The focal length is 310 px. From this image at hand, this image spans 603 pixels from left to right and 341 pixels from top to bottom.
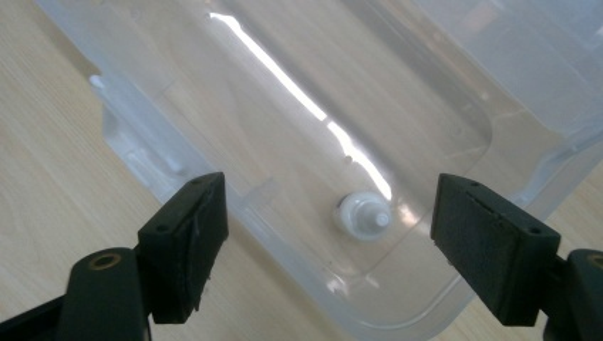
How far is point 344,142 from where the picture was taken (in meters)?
0.243

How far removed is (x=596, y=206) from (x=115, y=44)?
1.335ft

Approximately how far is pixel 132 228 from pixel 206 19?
176mm

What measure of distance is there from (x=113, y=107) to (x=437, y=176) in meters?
0.221

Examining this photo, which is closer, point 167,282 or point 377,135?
point 167,282

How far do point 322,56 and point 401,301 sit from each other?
0.202 m

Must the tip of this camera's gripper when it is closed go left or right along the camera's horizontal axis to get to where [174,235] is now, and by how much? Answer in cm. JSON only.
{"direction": "left", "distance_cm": 3.6}

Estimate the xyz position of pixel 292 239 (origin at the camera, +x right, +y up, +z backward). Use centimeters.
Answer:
(-0.6, -5.2, -23.5)

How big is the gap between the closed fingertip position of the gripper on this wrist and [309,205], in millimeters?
127

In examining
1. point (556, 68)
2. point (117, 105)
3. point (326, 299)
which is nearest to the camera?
point (117, 105)

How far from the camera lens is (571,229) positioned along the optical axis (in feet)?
0.796

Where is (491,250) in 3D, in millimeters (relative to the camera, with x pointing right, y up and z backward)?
(47, -20, -76)

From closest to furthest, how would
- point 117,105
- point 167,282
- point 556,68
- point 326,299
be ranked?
1. point 167,282
2. point 117,105
3. point 326,299
4. point 556,68

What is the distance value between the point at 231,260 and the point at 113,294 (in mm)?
184

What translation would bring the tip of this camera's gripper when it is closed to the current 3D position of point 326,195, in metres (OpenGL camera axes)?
(0.011, -0.010, -0.127)

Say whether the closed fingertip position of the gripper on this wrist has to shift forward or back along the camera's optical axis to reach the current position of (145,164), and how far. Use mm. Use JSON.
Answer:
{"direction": "forward", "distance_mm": 71}

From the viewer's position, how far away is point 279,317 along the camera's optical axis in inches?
9.02

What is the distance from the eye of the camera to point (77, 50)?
248 mm

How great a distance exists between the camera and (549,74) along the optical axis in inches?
9.89

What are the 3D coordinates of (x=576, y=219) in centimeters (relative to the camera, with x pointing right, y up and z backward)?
(22.0, -3.8, -24.3)

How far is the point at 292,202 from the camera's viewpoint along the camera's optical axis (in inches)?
9.38

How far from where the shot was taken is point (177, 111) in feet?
0.801

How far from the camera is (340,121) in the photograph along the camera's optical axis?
0.245 meters

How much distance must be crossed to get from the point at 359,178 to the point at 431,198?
5.9cm

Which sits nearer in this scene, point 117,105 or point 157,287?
point 157,287

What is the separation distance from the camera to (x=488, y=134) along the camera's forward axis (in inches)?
9.66
